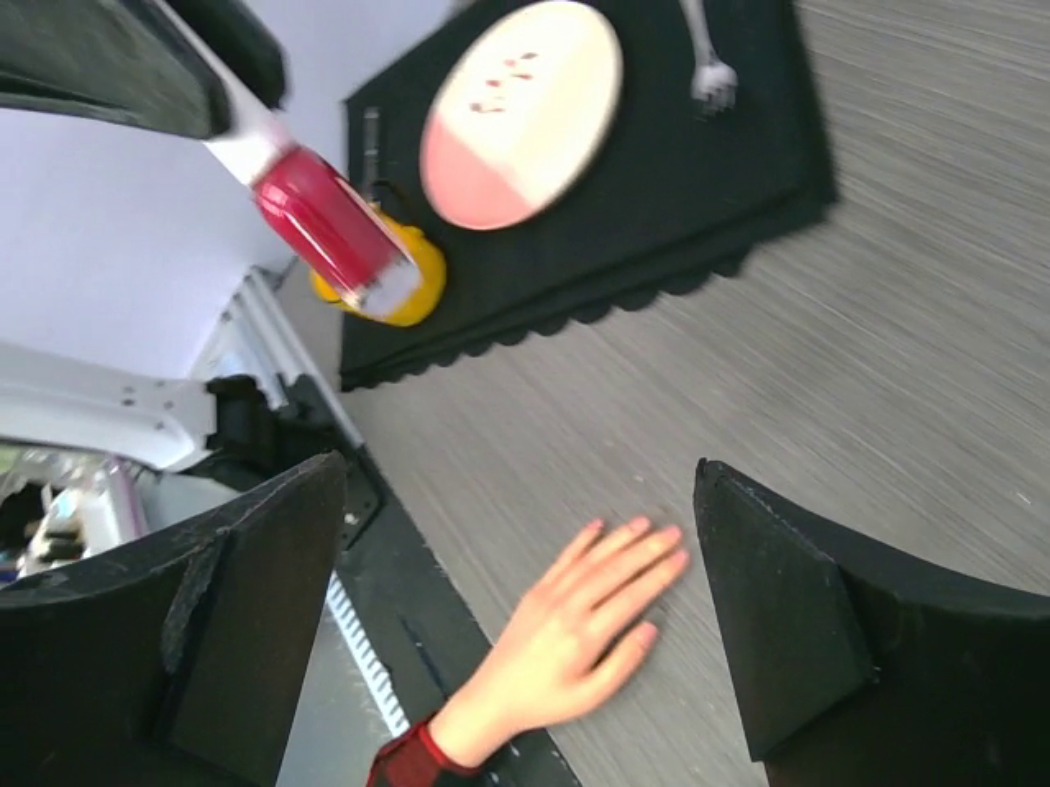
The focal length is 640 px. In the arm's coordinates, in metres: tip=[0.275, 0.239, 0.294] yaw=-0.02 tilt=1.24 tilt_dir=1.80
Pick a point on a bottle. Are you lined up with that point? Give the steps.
Bottle: at (328, 230)
Going straight down, the gripper lands at: (804, 537)
Error right in the image ≈ -0.026 m
Error up in the image ≈ 0.052 m
Image right, in the arm's axes = (cos(yaw), sin(yaw)) = (cos(-0.02), sin(-0.02)) = (1.000, -0.020)
Image up, in the arm's axes = (-sin(yaw), cos(yaw)) = (0.020, 1.000)
Move = error right × image right + error up × image up = -0.026 × (1.000, -0.020) + 0.052 × (0.020, 1.000) = (-0.025, 0.053) m
Goal = tip + move = (0.275, 0.239) + (-0.025, 0.053) = (0.250, 0.292) m
Distance to move = √((-0.025)² + 0.053²) = 0.059 m
Lined up (within 0.02 m)? 0.059 ≥ 0.02, so no
